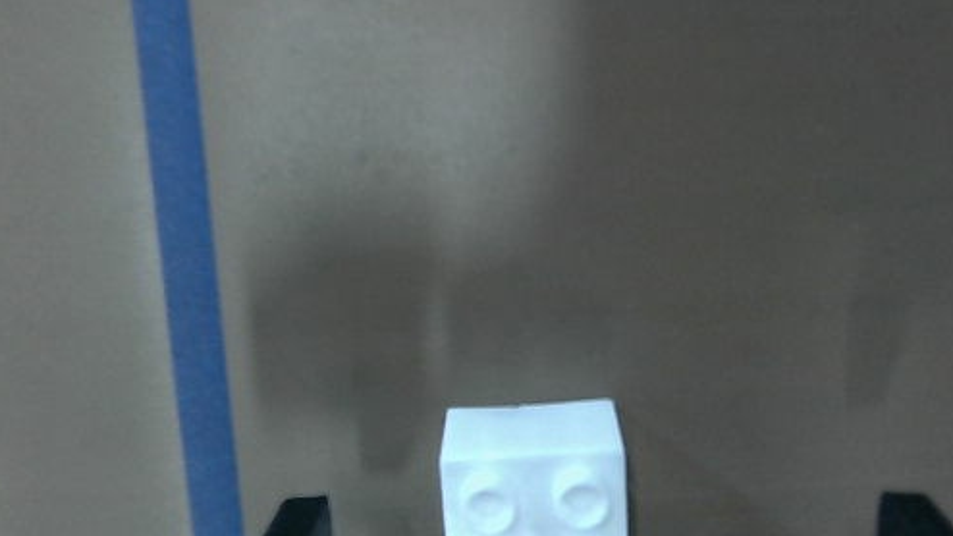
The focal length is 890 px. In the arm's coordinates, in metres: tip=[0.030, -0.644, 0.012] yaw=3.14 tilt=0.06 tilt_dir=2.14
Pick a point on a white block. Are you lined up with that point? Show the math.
White block: pixel (531, 475)
Going straight down, the gripper lands at: (608, 505)
Error right in the image ≈ -0.013 m
Error up in the image ≈ 0.007 m
Image right, in the arm's axes = (cos(yaw), sin(yaw)) = (cos(3.14), sin(3.14)) = (-1.000, 0.002)
Image up, in the arm's axes = (-sin(yaw), cos(yaw)) = (-0.002, -1.000)
Move = error right × image right + error up × image up = -0.013 × (-1.000, 0.002) + 0.007 × (-0.002, -1.000) = (0.013, -0.007) m
Target = tip + move = (0.030, -0.644) + (0.013, -0.007) = (0.043, -0.651) m
Length of the move = √(0.013² + (-0.007)²) = 0.015 m
Lined up (within 0.02 m)? 0.015 < 0.02, so yes
